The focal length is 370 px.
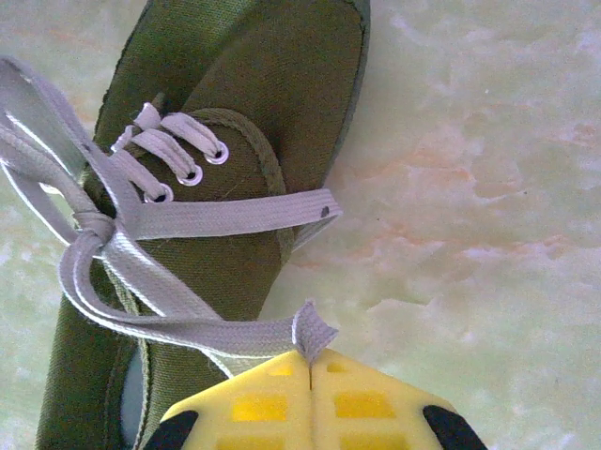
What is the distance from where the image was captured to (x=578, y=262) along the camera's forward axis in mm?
154

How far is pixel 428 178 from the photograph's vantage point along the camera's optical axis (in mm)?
163

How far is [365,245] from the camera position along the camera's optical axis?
167 millimetres

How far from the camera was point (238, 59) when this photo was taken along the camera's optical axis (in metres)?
0.130

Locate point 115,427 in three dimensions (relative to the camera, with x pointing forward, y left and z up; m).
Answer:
(0.151, 0.078, -0.084)

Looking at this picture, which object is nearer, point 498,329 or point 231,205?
point 231,205

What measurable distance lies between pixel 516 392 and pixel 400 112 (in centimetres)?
13.3

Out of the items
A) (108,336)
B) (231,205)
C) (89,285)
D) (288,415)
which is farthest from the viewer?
(108,336)

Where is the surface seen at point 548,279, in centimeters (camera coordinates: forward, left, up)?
(15.6, -10.6, -2.3)

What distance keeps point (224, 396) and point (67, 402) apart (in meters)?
0.114

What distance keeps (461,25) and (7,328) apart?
10.70 inches

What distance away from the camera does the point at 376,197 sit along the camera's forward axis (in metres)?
0.167

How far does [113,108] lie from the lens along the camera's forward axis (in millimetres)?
149

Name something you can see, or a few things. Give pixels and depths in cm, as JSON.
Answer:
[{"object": "shoe", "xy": [236, 112], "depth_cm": 12.5}]

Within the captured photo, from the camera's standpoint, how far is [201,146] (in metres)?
0.118

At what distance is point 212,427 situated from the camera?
2.36 inches

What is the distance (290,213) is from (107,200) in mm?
56

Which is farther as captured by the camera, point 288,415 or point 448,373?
point 448,373
